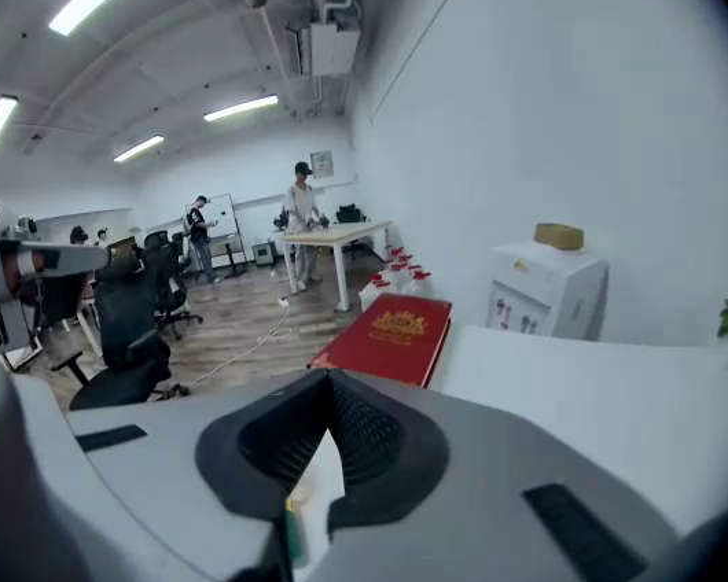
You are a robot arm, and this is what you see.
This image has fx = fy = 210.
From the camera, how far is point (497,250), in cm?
Roughly 66 centimetres.
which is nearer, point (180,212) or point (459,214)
It's point (459,214).
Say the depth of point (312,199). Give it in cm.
266 centimetres.
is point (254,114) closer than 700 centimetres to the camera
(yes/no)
Yes
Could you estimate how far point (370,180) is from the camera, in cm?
That's 310 centimetres.
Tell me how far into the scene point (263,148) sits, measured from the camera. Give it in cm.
350 centimetres from the camera.
